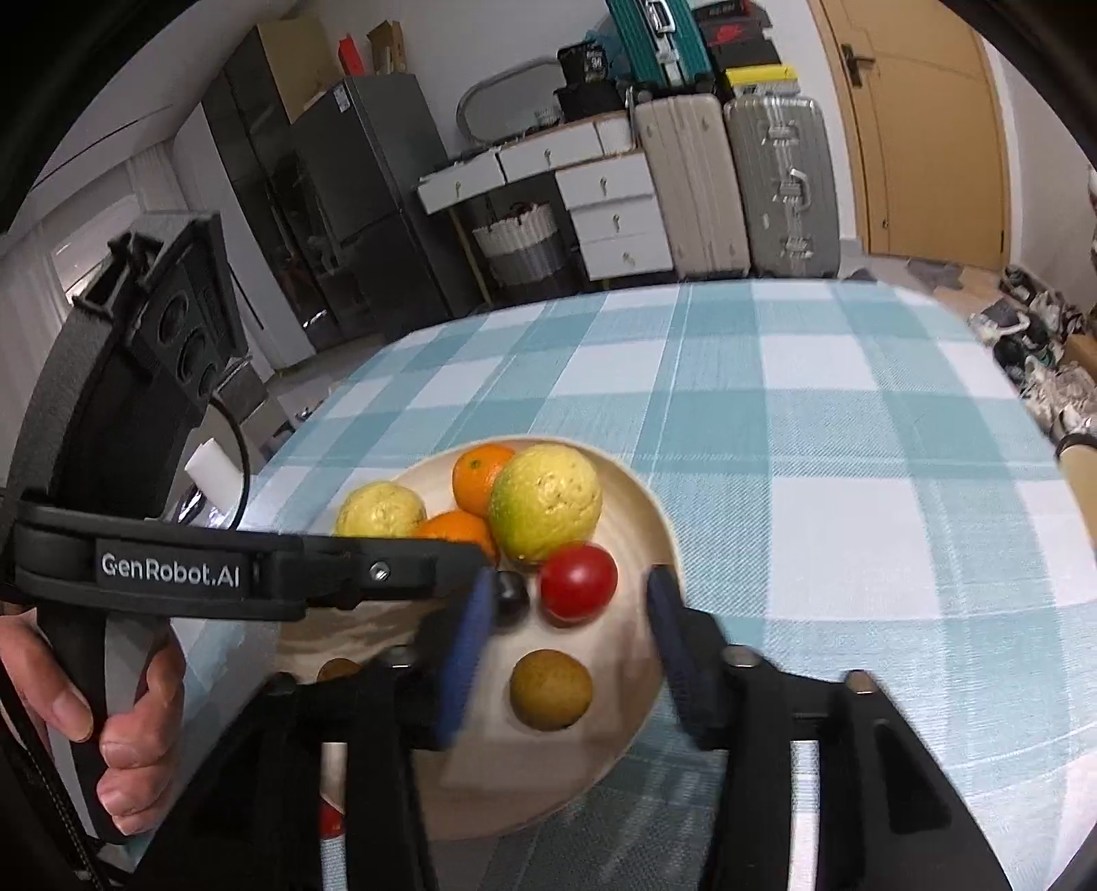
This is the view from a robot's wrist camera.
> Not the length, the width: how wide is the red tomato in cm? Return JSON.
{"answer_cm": 3.0}
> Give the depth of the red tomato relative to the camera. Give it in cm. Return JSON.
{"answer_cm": 15.0}
